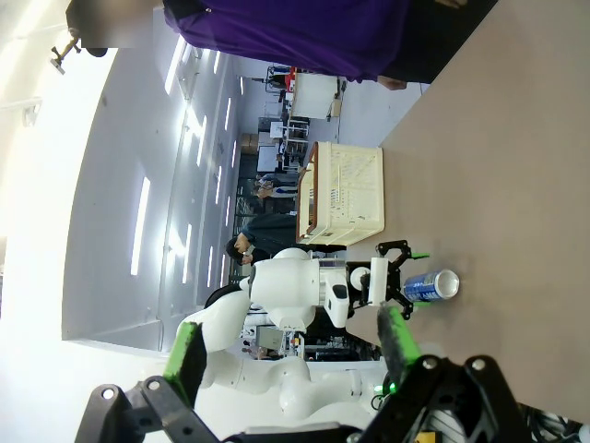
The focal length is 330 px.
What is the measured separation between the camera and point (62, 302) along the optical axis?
173.7cm

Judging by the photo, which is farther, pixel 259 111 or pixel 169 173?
pixel 259 111

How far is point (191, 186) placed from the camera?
4487 mm

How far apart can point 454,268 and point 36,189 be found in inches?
98.30

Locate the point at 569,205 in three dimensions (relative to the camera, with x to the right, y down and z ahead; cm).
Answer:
(32.9, -2.7, 29.7)

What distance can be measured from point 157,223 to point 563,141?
12.261 ft

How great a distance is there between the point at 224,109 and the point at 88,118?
10.367ft

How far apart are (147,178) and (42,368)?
2.134 meters

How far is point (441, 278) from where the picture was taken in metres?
0.541

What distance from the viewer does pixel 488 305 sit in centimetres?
44.6

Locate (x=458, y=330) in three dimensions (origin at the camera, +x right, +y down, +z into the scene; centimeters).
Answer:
(29.0, 18.3, 51.5)

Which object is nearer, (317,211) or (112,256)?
(317,211)

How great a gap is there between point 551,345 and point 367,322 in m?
0.719

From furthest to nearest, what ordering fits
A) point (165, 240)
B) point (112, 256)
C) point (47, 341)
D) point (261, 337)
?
point (165, 240)
point (261, 337)
point (112, 256)
point (47, 341)

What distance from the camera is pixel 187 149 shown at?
13.786 ft

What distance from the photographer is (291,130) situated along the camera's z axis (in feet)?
16.864

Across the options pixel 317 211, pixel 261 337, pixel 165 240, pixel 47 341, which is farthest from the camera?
pixel 165 240

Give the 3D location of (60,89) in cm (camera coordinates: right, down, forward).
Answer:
(-182.9, -108.0, 194.8)

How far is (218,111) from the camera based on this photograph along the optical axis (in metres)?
4.879

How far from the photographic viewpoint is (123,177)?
103.37 inches

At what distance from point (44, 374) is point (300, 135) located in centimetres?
467.1

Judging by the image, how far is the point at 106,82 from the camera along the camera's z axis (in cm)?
209.9
